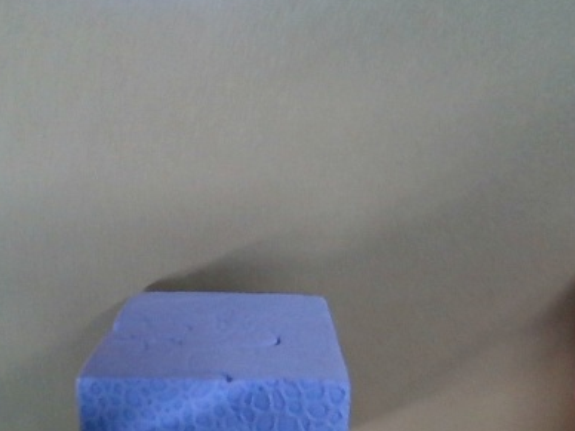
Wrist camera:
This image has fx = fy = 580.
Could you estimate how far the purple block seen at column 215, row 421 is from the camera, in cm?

11 centimetres

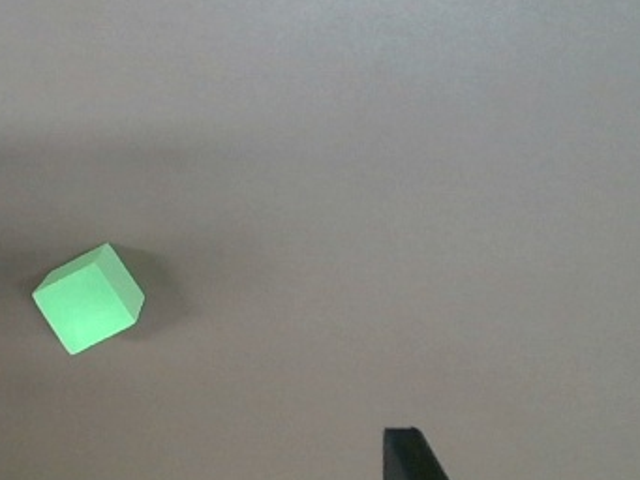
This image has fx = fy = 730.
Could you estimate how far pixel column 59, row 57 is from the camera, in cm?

56 centimetres

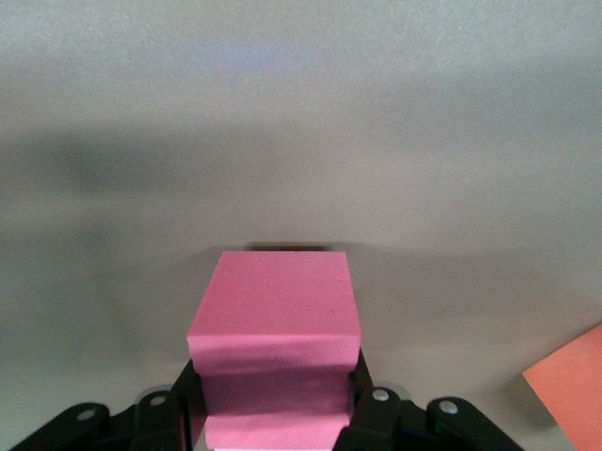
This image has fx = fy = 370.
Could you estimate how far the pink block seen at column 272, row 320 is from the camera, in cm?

13 centimetres

